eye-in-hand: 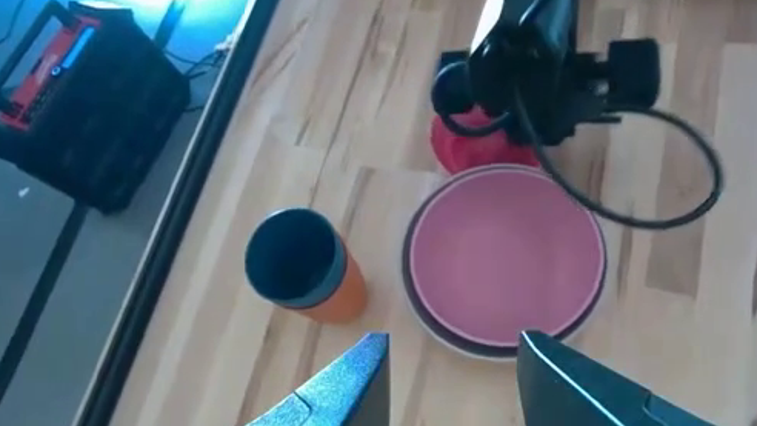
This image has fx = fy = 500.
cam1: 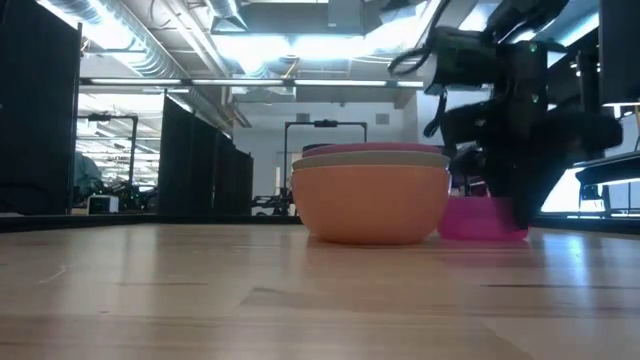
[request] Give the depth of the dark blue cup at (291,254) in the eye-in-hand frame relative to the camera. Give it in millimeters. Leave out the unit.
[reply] 434
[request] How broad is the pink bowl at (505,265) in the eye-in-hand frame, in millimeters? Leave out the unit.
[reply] 161
